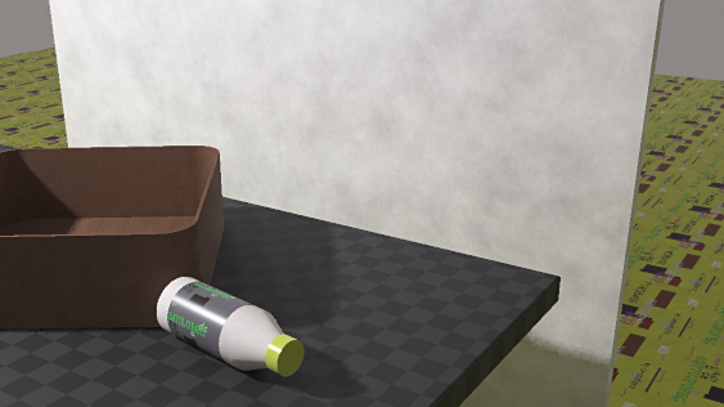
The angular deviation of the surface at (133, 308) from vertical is 0°.
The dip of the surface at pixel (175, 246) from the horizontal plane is 90°.
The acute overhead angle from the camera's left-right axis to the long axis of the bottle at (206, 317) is 40°.
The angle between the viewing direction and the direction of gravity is 70°.
